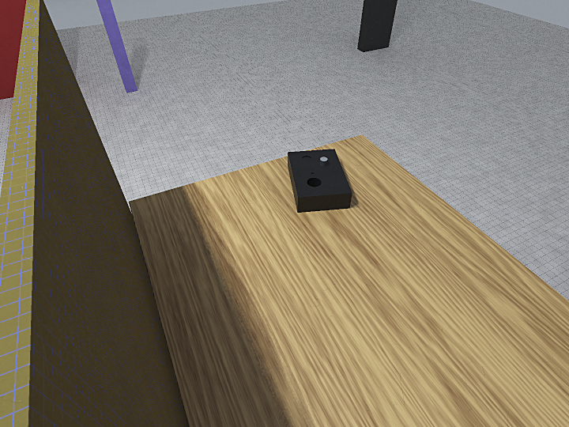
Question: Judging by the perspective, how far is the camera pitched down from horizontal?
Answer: 44 degrees.

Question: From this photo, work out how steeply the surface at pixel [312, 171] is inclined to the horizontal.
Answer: 0 degrees.

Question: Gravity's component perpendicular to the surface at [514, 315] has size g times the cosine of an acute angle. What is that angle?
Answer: 0 degrees.

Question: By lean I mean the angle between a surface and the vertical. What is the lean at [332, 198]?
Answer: 1 degree.

